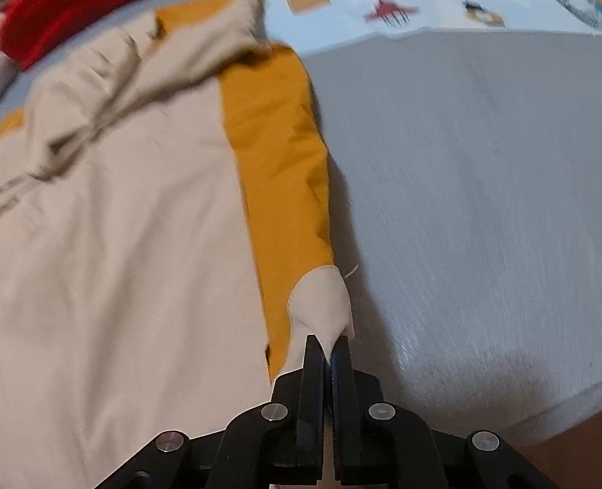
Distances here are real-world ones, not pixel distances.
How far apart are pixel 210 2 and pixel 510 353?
638mm

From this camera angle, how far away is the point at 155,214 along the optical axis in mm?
280

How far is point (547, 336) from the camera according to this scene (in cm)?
18.2

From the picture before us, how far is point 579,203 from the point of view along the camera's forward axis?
21.5 cm

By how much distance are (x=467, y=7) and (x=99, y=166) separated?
1.742 ft

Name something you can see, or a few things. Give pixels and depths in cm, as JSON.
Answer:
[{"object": "printed light-blue strip", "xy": [430, 4], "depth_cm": 38.0}]

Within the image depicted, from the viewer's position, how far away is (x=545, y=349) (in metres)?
0.178

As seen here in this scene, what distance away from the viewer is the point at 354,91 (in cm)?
31.9

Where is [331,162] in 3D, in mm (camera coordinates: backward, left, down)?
(-284, -25, -70)

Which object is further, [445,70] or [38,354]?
[445,70]

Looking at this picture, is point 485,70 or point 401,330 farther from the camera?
point 485,70

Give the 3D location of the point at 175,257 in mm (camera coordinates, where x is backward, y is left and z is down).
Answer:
(-263, 101, 10)

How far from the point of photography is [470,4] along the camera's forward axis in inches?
14.49

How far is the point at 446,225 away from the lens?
237 millimetres

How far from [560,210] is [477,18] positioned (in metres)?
0.317

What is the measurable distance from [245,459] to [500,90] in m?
0.376

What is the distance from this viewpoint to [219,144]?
0.304 m
